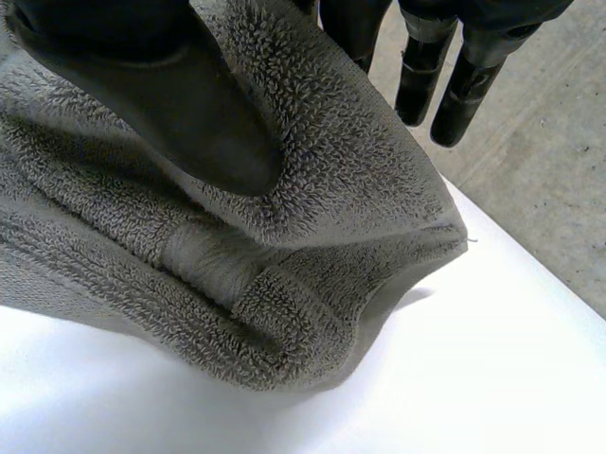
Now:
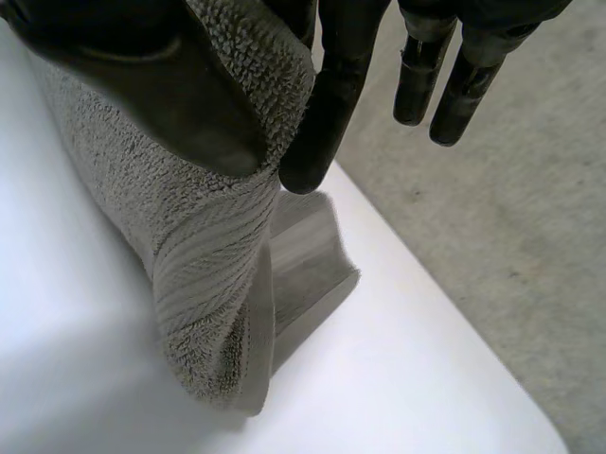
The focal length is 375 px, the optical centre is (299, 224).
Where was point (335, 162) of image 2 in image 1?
[482, 211]
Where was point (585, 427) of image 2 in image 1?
out of view
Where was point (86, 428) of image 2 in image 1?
out of view
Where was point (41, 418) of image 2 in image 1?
out of view
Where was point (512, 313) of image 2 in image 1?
out of view
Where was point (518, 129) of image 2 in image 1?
out of view
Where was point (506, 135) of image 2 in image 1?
out of view
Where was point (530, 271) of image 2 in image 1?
out of view
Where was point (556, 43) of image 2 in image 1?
out of view
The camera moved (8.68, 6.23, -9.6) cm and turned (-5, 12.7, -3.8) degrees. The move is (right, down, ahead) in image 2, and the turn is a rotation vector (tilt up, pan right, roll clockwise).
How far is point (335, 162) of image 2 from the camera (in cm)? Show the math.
Same point in image 1: (482, 211)
Lens distortion: small
With the camera's turn undone = (482, 211) rotated by (5, -12.7, 3.8) degrees = (390, 189)
Shift in x = 390 - 335 = 55 px
Pixels from centre = 390 - 299 = 91 px
Depth = (focal length * move right - pixels from centre * move ahead) / shift = (375 * 8.68 - 91 * (-9.6)) / 55 = (3255 - (-873.6)) / 55 = 4128.6 / 55 = 75.1 cm
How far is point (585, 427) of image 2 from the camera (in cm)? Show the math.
Same point in image 1: out of view, so can't triangulate
Depth by eye ≈ 55.5 cm
